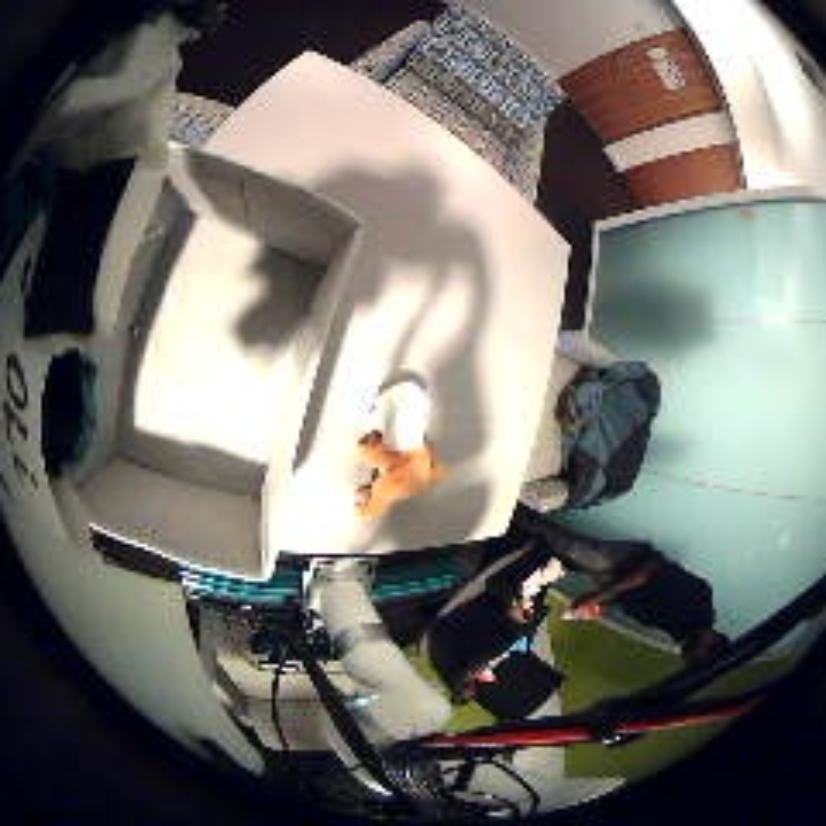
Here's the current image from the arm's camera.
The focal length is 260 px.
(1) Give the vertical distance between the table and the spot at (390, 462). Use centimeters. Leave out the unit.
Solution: 6
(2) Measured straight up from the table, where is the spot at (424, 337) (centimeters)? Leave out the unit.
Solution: 0
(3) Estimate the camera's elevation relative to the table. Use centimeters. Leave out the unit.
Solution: 36
